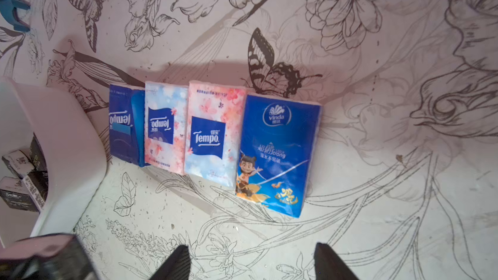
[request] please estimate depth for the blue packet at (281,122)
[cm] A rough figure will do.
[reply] 13 centimeters
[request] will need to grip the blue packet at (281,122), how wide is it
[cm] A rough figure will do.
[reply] 5 centimeters
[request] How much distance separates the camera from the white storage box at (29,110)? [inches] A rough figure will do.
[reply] 9 inches
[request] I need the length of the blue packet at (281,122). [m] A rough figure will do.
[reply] 0.07 meters
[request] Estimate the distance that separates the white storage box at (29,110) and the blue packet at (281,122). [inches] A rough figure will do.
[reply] 11 inches
